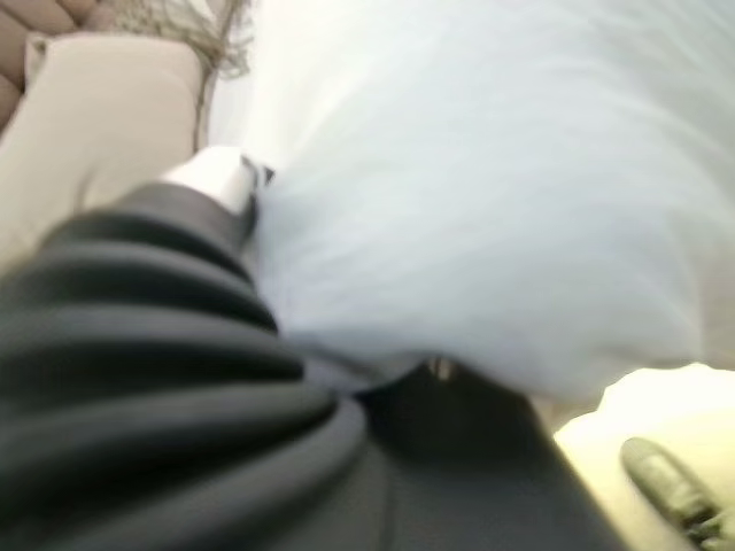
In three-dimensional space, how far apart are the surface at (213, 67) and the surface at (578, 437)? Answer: 974 millimeters
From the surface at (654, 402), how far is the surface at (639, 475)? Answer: 94 millimeters
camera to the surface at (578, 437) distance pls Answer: 501 millimeters
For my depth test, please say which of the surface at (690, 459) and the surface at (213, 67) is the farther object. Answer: the surface at (213, 67)
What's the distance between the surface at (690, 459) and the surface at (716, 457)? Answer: 27 millimeters
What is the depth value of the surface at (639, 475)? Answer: 460 millimeters
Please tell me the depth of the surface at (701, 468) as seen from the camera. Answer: 443 millimeters
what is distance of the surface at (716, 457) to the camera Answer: 443 millimeters
